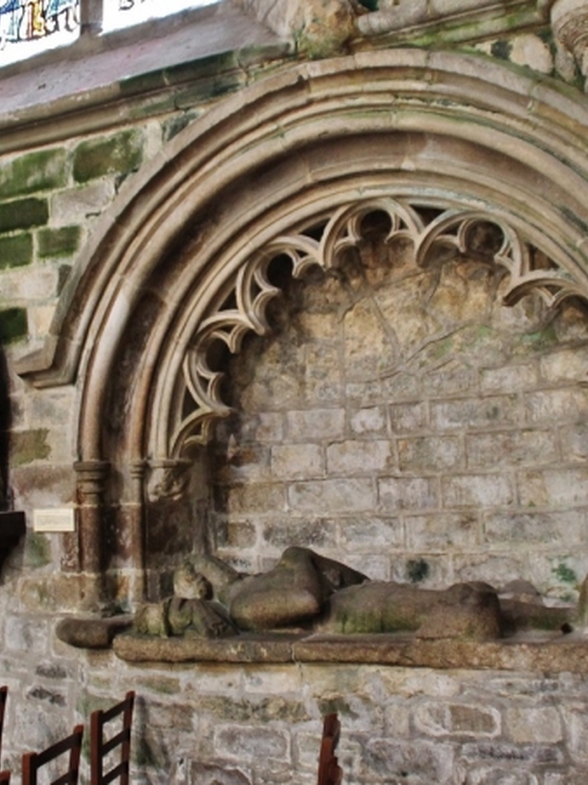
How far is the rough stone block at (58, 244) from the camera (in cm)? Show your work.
Endpoints: (37, 242), (80, 237)
Physical size ≈ 19.0 cm
Size in pixels = √((80 - 37)² + (242 - 237)²) = 43 px
Focal length ≈ 1140 px
Depth = focal length × physical size / size in pixels = 1140 × 19.0 / 43 = 503.7 cm
